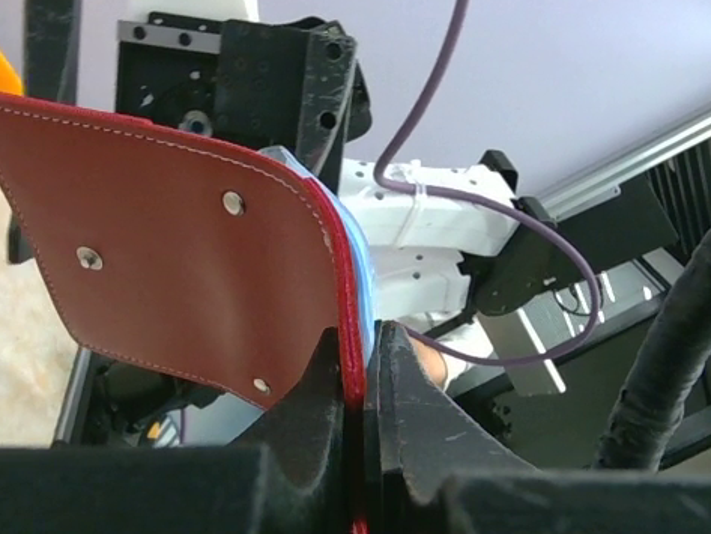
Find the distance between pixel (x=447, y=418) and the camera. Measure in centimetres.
9.2cm.

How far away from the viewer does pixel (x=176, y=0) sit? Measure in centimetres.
29.6cm.

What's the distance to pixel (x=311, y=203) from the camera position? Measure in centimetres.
13.8cm.

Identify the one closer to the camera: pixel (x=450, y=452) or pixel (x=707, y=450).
Pixel (x=450, y=452).

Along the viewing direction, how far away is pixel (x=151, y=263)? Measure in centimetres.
17.8cm.

